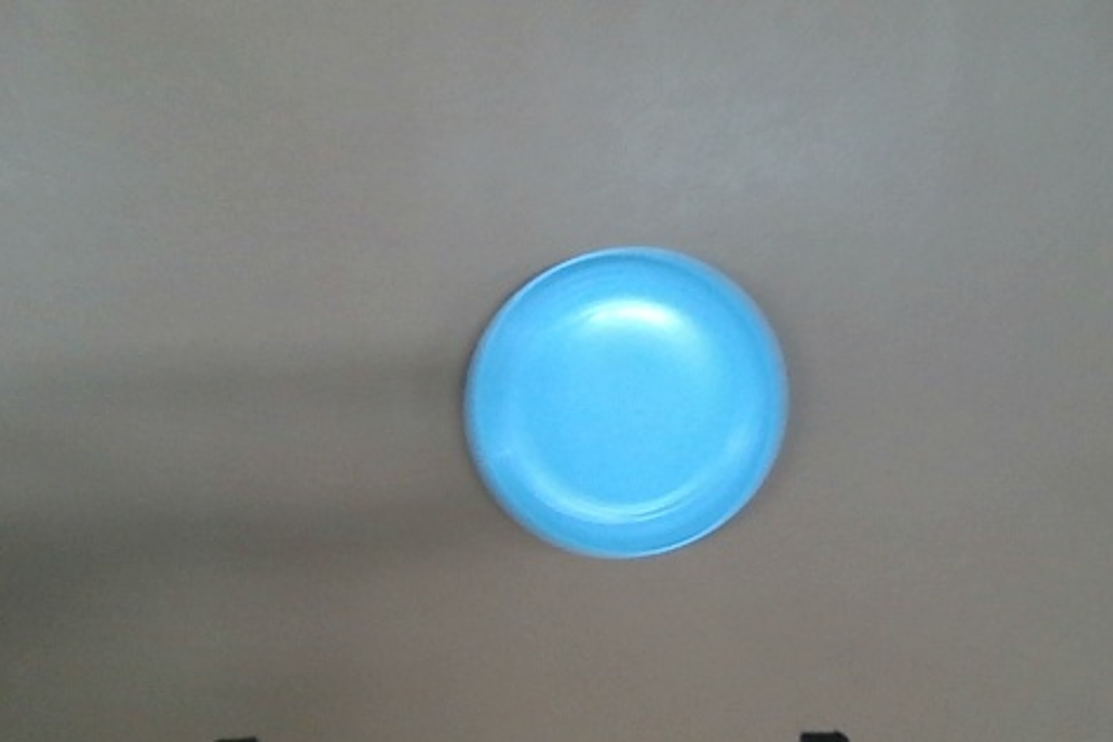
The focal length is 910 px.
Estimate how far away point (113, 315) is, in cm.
57.5
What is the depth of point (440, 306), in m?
0.582
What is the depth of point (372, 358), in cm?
58.6
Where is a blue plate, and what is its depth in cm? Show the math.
Pixel: (625, 402)
Edges: (463, 402), (787, 402)
Span in pixels = 787 − 463 = 324 px
Actual span ≈ 20.5 cm
Distance from the camera = focal length × actual span ÷ span in pixels = 910 × 20.5 ÷ 324 = 57.6 cm
